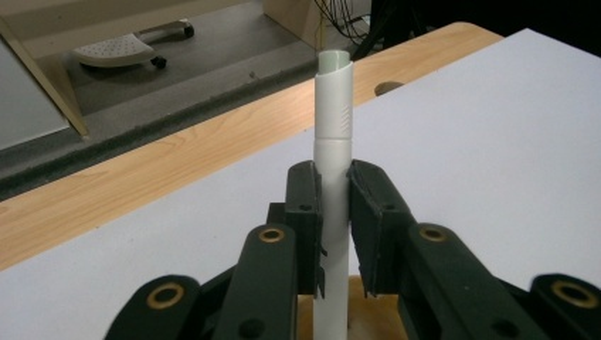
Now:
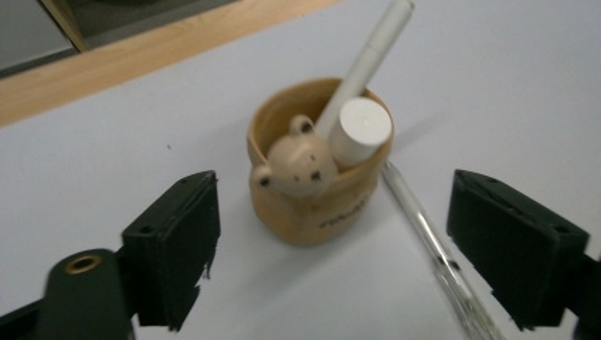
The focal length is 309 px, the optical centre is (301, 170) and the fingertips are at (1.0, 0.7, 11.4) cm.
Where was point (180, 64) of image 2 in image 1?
[168, 197]
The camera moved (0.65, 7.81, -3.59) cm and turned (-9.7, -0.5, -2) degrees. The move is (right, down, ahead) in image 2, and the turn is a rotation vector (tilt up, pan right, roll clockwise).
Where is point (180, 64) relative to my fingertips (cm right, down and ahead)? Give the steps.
Match in image 1: (168, 197)
Lens distortion: small
With the camera's turn undone = (168, 197) rotated by (9.7, 0.5, 2) degrees = (171, 140)
Disparity in y = 140 - 64 = 76 px
Pixels from centre = 140 - 170 = -30 px
Depth = (focal length × move down - pixels from centre × move ahead) / disparity = (309 × 7.81 - (-30) × (-3.59)) / 76 = (2413.29 - 107.7) / 76 = 2305.59 / 76 = 30.3 cm
Right of the camera = (x - centre x) × depth / focal length = (180 - 301) × 30.3 / 309 = -11.9 cm
Down from the camera = (y - centre y) × depth / focal length = (64 - 170) × 30.3 / 309 = -10.4 cm
From the fingertips = (right, down, depth) - fingertips = (-11.9, -10.4, 30.3) - (1.0, 0.7, 11.4) = (-12.9, -11.1, 18.9) cm
Between the fingers? no
